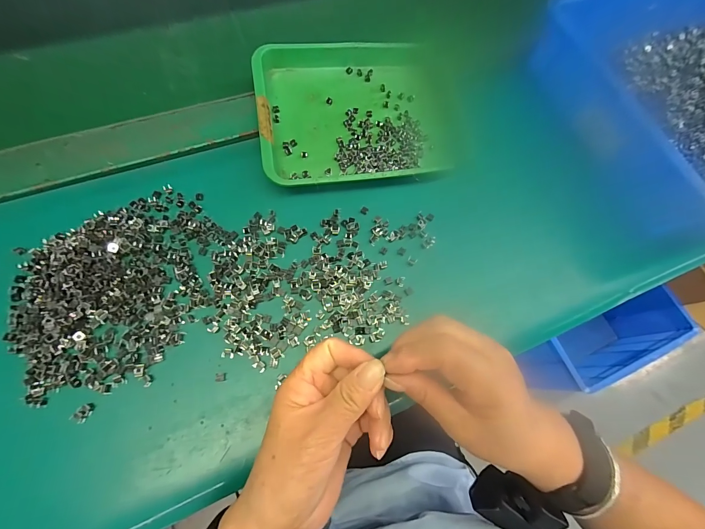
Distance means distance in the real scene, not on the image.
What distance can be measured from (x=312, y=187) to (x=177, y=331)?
0.17 meters

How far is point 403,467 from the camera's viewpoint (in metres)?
0.38

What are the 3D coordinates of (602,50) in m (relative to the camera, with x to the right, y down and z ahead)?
(0.320, -0.275, 0.421)

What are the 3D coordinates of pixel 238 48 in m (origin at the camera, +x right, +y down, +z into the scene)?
(-0.136, -0.259, 0.393)

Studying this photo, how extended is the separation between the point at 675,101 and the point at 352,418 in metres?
0.50

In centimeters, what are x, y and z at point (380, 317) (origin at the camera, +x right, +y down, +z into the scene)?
(2.5, 4.6, 29.0)

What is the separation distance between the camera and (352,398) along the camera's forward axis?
20.1cm

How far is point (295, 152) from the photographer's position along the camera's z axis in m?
0.34

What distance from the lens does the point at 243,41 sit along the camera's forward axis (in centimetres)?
39.7

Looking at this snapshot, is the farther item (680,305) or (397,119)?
(680,305)

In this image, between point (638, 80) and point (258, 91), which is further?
point (638, 80)

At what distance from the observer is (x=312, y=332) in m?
0.28

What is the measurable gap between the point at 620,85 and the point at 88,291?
0.61 metres

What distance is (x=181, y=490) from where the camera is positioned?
23.5cm

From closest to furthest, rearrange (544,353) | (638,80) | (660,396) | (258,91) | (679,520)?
(679,520) → (258,91) → (638,80) → (544,353) → (660,396)

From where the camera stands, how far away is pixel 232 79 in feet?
1.23

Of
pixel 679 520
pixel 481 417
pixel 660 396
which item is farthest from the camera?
pixel 660 396

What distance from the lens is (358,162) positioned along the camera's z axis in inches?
13.48

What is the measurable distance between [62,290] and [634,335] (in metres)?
1.38

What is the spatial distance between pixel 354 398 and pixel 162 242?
222 mm

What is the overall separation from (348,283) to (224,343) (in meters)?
0.12

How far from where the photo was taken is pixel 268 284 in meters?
0.29
